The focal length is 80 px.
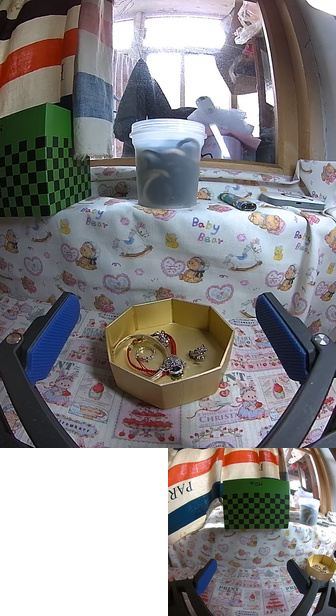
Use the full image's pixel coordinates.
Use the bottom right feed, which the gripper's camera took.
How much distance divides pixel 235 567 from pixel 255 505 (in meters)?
0.210

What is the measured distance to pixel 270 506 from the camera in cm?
19.5

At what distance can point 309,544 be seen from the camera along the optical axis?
249mm

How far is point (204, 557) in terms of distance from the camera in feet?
0.856

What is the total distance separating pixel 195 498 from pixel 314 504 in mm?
401

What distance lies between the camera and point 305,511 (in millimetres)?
249

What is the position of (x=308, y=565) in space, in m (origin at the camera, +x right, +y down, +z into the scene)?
(0.181, 0.104, 0.201)

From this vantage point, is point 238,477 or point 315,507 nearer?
point 315,507

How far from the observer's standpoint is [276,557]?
264 millimetres

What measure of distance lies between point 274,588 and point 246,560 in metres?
0.130

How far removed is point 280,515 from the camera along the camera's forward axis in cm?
20.2

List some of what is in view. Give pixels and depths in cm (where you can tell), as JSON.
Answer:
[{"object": "printed cloth", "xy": [246, 588], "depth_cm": 17.2}, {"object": "green checkered box", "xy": [256, 505], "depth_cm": 19.4}, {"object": "striped curtain", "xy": [184, 483]}]

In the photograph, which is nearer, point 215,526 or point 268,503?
point 268,503

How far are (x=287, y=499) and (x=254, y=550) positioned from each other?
0.177 metres

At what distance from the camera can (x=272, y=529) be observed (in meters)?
0.235

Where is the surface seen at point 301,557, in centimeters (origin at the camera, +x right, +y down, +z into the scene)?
(18.9, 9.4, 26.2)

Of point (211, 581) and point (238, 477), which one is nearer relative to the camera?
point (211, 581)

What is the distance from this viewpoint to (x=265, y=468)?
25.5 centimetres
